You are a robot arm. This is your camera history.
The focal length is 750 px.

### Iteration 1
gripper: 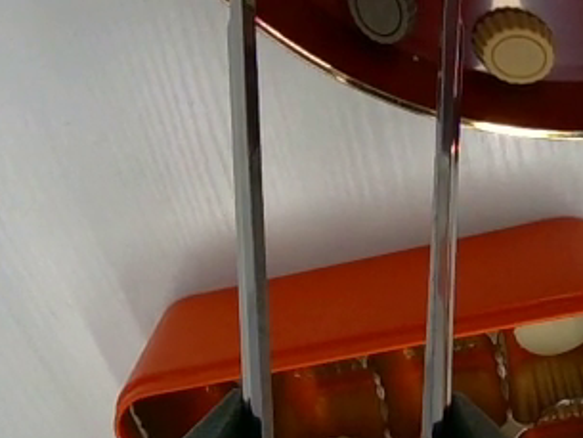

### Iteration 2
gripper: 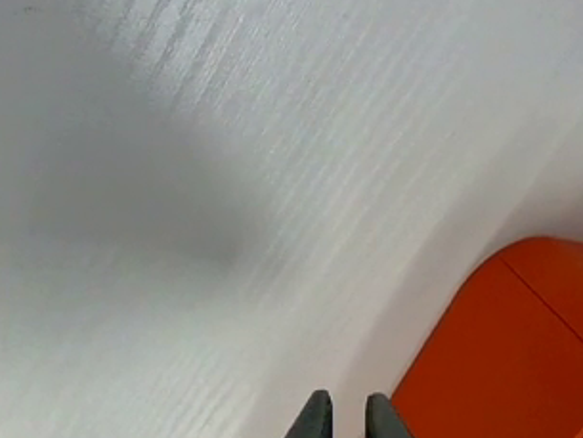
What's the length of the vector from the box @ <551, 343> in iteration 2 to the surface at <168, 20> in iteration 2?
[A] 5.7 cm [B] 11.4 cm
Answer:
B
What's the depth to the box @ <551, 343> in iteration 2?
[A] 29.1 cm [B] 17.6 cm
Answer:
B
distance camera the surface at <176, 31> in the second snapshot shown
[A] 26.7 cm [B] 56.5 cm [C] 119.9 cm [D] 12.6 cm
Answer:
D
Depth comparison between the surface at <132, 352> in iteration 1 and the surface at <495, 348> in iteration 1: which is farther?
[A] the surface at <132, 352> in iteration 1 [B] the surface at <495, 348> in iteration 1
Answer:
A
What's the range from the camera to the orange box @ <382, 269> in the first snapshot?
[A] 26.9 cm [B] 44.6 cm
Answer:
A
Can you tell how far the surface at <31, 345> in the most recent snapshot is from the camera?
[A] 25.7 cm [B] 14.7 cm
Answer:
B
